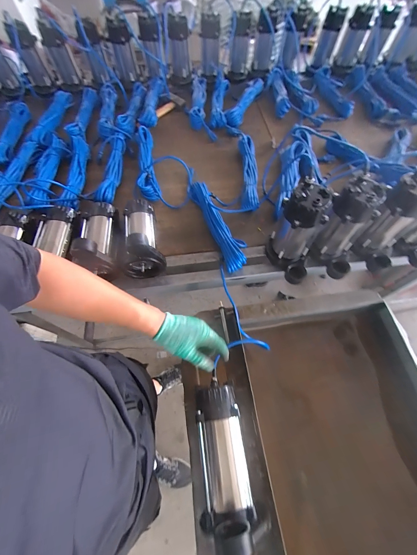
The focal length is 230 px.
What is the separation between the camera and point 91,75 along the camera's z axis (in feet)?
3.408

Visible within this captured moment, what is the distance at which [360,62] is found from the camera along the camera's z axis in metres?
1.122

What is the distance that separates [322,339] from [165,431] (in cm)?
91.7

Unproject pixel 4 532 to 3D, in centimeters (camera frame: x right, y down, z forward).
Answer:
(-15.2, 19.0, 17.2)

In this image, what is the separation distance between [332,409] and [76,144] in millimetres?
1286

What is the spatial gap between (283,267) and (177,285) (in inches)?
12.36

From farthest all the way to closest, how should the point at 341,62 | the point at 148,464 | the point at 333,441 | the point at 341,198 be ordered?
the point at 341,62 > the point at 333,441 > the point at 341,198 > the point at 148,464

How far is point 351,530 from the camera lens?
0.533 meters

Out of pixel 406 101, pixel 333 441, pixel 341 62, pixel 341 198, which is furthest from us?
pixel 341 62

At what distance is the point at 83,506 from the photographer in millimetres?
244

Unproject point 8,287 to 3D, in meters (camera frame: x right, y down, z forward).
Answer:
(-0.259, 0.013, 0.300)

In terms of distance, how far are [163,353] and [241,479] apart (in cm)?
98.2

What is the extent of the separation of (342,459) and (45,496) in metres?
0.732

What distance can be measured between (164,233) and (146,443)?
1.881ft

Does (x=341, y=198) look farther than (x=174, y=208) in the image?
No

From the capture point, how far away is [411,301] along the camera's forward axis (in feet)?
4.359

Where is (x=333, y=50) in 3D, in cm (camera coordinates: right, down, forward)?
(58.6, -106.6, 108.8)

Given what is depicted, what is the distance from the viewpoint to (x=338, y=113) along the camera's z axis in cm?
101.5

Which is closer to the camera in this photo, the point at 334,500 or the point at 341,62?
the point at 334,500

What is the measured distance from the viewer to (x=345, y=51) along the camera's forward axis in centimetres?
109.1

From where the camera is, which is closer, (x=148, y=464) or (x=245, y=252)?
(x=148, y=464)

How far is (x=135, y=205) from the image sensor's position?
68.6 cm

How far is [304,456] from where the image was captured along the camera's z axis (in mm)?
656
